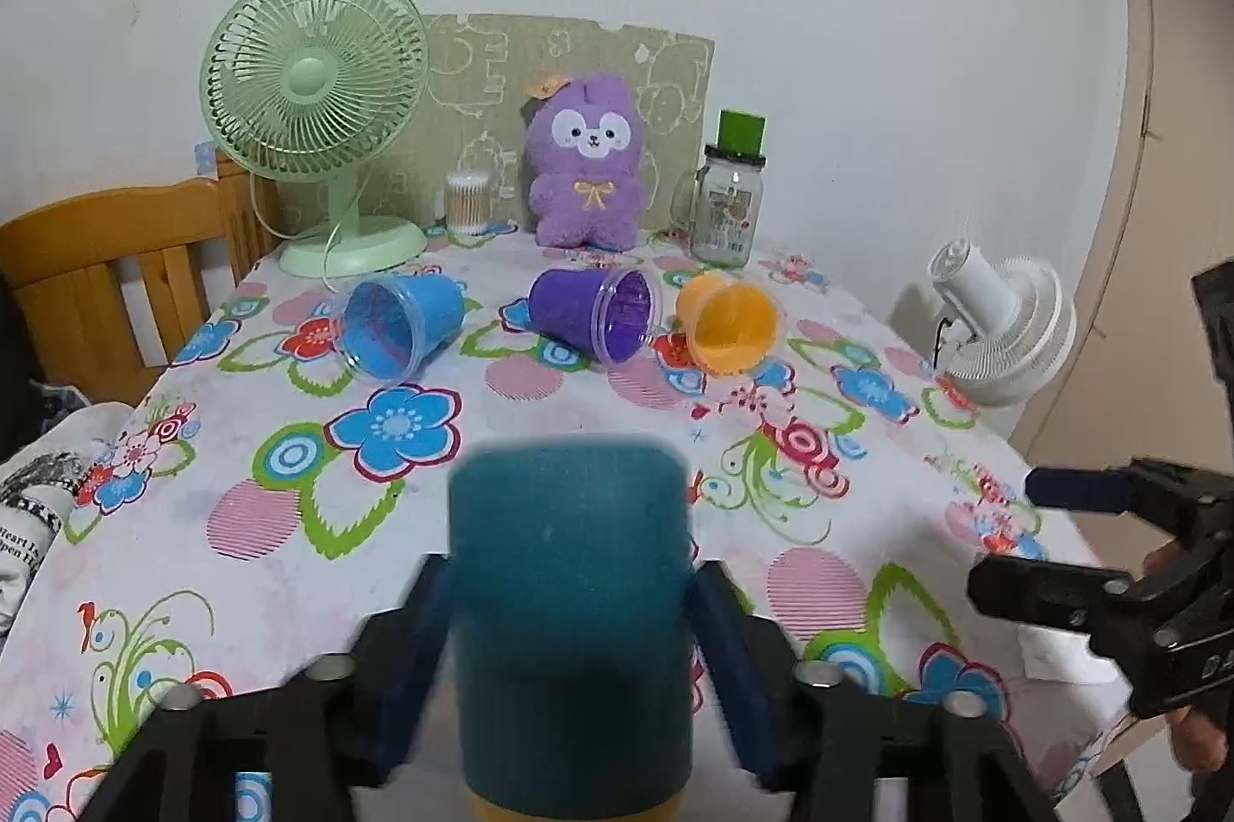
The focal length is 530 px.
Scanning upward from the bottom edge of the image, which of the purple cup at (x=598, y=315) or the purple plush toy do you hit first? the purple cup
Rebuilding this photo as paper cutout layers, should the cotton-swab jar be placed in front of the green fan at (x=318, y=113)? no
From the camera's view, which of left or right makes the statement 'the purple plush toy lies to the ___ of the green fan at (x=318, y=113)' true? right
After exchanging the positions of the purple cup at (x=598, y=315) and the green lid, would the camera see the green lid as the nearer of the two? yes
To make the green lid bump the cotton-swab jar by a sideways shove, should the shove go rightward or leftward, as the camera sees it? leftward
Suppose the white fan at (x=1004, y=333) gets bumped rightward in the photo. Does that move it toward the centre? no
